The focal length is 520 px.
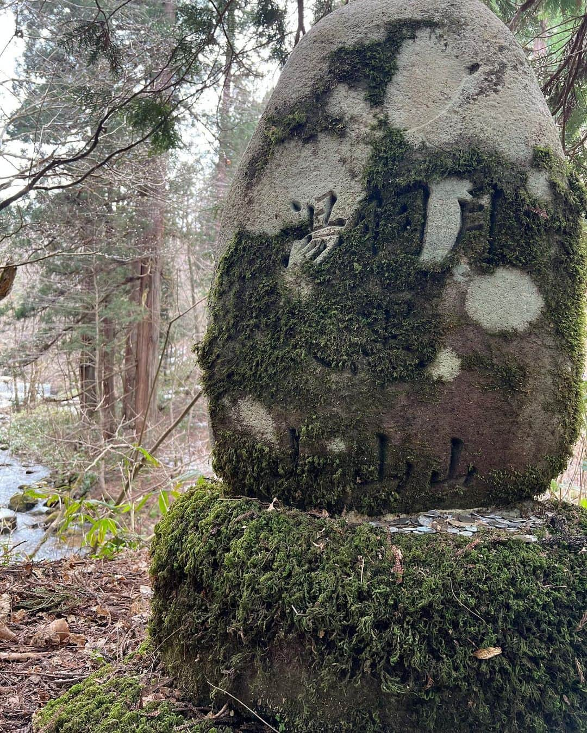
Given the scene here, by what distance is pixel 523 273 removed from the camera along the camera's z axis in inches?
72.1

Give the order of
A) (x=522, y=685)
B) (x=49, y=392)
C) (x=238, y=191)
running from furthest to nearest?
(x=49, y=392) → (x=238, y=191) → (x=522, y=685)

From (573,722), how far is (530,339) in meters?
1.13

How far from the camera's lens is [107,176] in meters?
5.38

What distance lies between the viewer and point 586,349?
2016 millimetres

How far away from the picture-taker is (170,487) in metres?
7.12

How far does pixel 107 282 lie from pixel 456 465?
9185 mm

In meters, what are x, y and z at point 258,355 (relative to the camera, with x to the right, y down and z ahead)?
(-0.13, -0.04, 1.93)

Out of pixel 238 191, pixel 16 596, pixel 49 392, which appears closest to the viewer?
pixel 238 191

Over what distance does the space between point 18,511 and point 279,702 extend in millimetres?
8221

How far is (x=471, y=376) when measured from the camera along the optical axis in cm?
177

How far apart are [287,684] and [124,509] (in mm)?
2970

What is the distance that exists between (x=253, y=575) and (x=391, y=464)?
582 millimetres

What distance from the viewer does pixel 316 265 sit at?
1.92 metres

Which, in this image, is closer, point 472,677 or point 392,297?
point 472,677

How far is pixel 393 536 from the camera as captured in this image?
64.7 inches

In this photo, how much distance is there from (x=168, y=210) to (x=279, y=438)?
8.75 metres

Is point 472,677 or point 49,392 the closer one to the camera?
point 472,677

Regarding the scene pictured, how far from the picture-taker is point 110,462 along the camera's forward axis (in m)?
8.82

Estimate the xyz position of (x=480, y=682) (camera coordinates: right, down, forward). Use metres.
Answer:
(0.50, 0.85, 1.39)

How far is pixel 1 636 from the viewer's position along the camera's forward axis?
221 centimetres

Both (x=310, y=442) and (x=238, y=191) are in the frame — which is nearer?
(x=310, y=442)

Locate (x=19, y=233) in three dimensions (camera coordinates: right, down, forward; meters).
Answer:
(-3.83, -1.86, 7.22)
